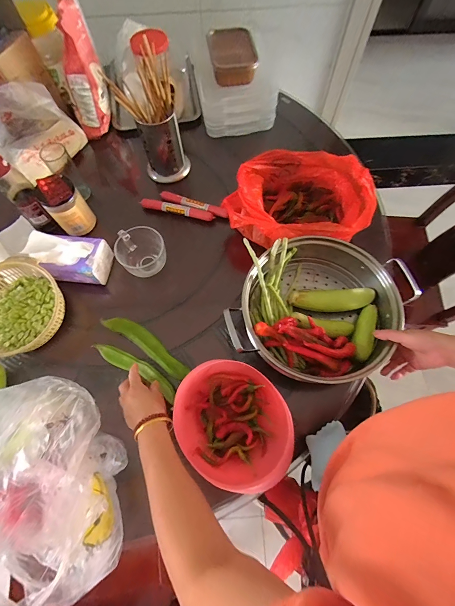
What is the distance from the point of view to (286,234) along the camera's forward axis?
1.975 feet

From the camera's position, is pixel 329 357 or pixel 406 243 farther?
pixel 406 243

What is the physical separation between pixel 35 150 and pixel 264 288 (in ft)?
2.223

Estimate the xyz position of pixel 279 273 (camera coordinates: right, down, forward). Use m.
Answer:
(0.109, -0.061, 0.600)

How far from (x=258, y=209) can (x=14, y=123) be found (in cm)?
67.3

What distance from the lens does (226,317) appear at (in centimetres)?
53.7

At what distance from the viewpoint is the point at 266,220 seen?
23.59 inches

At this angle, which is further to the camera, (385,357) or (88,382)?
(88,382)

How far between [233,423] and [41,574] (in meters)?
0.347

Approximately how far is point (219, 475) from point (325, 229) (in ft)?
1.650

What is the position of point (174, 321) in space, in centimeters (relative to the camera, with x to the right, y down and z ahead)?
(-13.1, 4.7, 70.9)

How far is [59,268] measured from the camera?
24.09 inches

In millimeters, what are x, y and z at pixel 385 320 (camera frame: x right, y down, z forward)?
(321, 35, 581)

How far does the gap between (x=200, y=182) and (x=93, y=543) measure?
31.72 inches

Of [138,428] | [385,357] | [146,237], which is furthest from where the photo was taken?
[146,237]

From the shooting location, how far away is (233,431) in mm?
506

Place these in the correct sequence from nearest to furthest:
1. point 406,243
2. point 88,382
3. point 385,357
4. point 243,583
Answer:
point 243,583 → point 385,357 → point 88,382 → point 406,243

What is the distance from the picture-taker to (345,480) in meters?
0.348

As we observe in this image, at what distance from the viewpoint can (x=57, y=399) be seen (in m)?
0.420

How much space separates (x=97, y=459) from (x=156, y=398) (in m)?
0.145

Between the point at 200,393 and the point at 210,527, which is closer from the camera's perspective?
the point at 210,527

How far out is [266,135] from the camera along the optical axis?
0.816 meters

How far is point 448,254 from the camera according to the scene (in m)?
0.987
